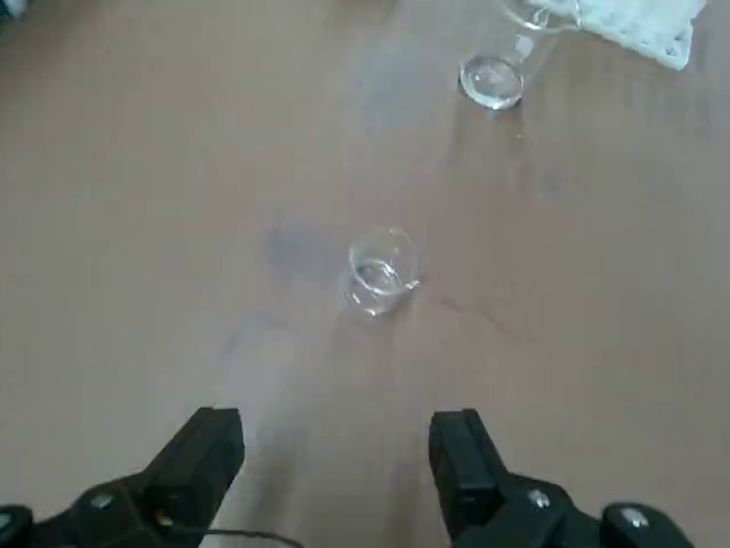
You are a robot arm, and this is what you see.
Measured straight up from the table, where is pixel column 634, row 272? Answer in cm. 0.0cm
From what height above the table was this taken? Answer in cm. 32.9cm
